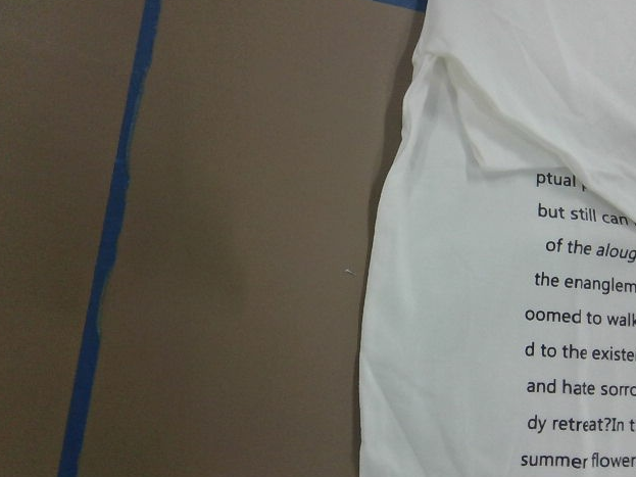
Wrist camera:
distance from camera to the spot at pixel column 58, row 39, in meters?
Maybe 0.272 meters.
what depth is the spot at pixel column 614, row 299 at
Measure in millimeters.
312 millimeters.
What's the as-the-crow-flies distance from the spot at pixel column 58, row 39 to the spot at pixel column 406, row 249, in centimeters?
They're about 23.8 centimeters apart.
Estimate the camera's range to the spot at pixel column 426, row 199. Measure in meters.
It's roughly 0.298 meters from the lens.
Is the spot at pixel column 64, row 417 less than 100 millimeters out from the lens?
No.
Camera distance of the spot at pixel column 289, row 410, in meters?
0.275 meters.
